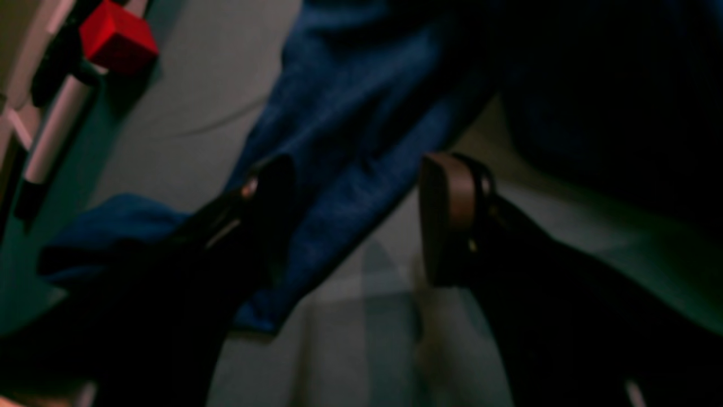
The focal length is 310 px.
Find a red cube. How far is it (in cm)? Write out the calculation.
Location: (116, 38)
Opposite edges: (84, 21), (151, 60)
Apparent span = √((151 - 84)² + (60 - 21)²) = 78 px
Physical span ≈ 4.9 cm
Depth = focal length · physical span / apparent span = 310 · 4.9 / 78 = 19.5 cm
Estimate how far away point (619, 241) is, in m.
0.108
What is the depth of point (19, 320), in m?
0.257
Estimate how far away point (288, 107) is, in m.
0.159
